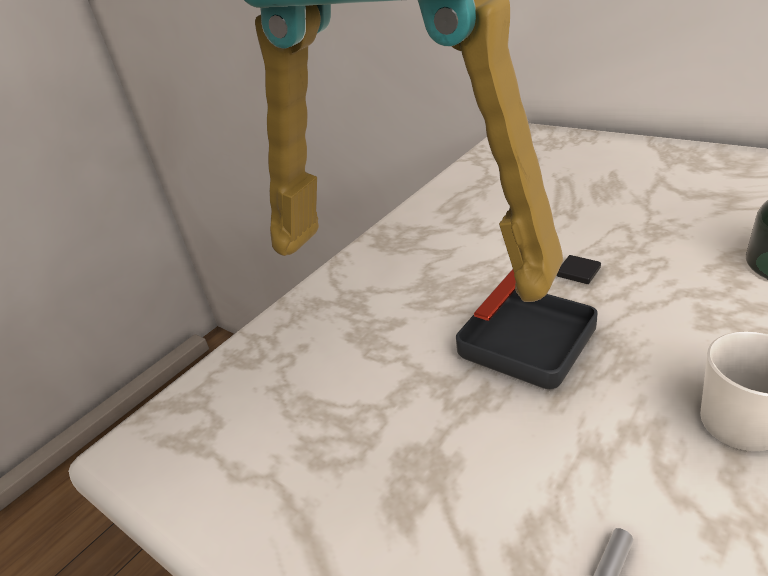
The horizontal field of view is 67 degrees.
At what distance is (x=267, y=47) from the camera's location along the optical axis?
0.254 m

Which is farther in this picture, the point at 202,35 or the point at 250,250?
the point at 250,250

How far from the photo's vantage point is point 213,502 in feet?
1.388

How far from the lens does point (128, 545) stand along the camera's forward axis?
4.703 ft

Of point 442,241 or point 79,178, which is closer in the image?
point 442,241

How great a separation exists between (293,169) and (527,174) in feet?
0.403

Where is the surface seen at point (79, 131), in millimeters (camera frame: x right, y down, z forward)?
(-823, -423, 1560)

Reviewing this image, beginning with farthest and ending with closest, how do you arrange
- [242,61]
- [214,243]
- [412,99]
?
[214,243], [242,61], [412,99]

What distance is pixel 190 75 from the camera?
4.614ft

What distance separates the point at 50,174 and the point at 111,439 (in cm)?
130.0

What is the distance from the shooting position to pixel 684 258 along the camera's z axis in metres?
0.581

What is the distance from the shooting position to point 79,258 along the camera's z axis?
164.9 cm

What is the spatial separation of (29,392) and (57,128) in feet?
2.423

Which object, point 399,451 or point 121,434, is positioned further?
point 121,434

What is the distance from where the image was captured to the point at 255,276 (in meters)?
1.754

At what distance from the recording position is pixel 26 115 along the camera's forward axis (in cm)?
144.8

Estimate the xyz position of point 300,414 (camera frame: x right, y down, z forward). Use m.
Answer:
(-0.070, 0.106, 0.482)

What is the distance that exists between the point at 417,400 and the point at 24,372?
1.536 meters

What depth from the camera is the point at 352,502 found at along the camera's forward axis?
40.7cm

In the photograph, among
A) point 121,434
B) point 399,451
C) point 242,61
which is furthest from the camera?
point 242,61

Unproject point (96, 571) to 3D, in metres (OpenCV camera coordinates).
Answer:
(-0.691, 0.682, 1.388)

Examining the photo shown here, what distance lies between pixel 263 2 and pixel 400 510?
32.0 cm

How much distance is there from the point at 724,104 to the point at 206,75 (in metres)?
1.094
